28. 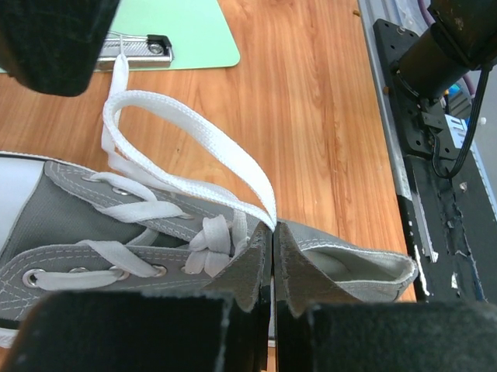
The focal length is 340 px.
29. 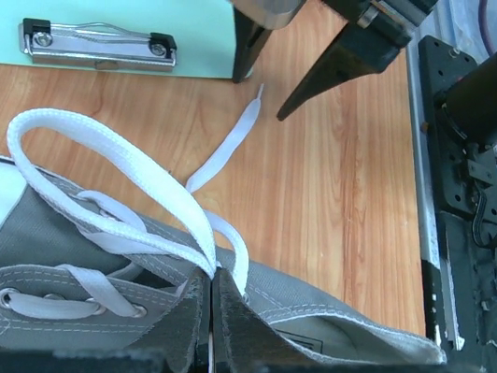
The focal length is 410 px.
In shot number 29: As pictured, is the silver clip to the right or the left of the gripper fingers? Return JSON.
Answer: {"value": "left"}
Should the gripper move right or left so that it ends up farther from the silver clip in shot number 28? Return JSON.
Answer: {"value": "right"}
